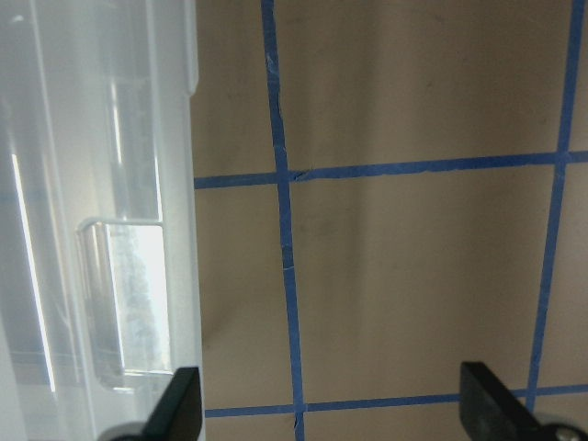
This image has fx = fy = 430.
pixel (424, 358) depth	0.42 m
pixel (231, 227) distance from lens	0.38 m
camera range to pixel (254, 68)	0.34 m
